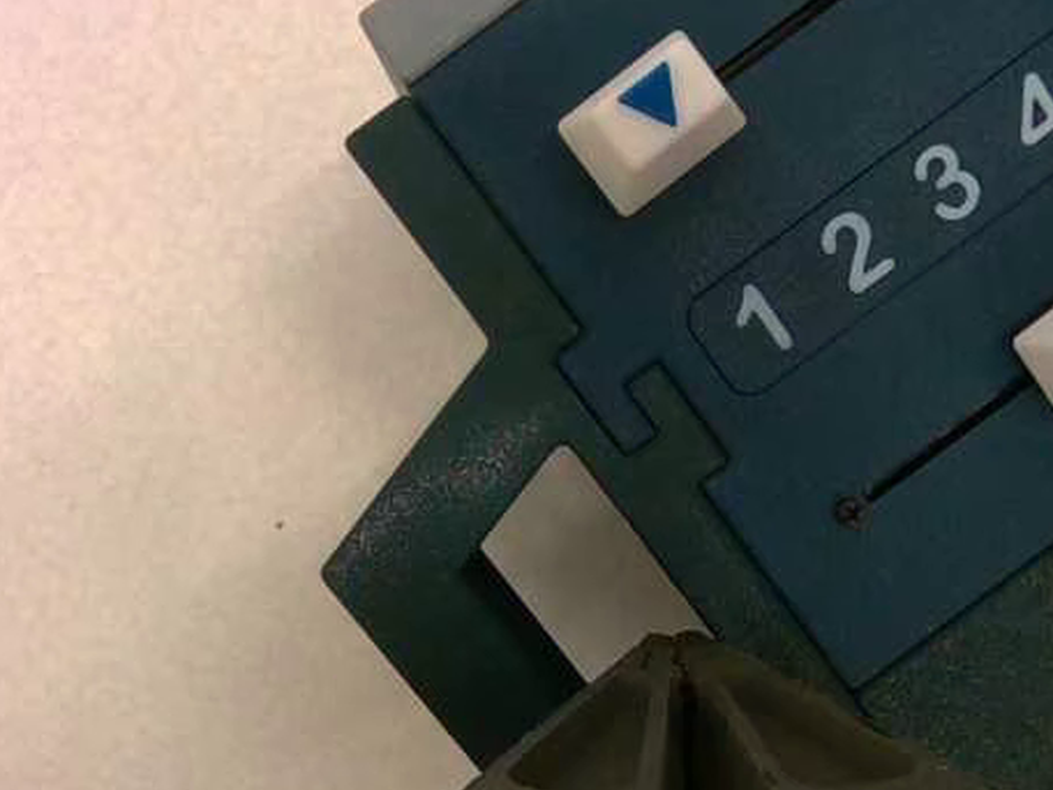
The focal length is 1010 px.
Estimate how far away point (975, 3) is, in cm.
12.0
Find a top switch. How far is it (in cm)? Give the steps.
Location: (659, 118)
Edges: (589, 172), (715, 74)
Span in pixels = √((715 − 589)² + (172 − 74)²) = 160 px
Actual span ≈ 1.8 cm
Depth = focal length × actual span / span in pixels = 1010 × 1.8 / 160 = 11.4 cm
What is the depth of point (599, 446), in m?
0.124
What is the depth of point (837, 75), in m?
0.120
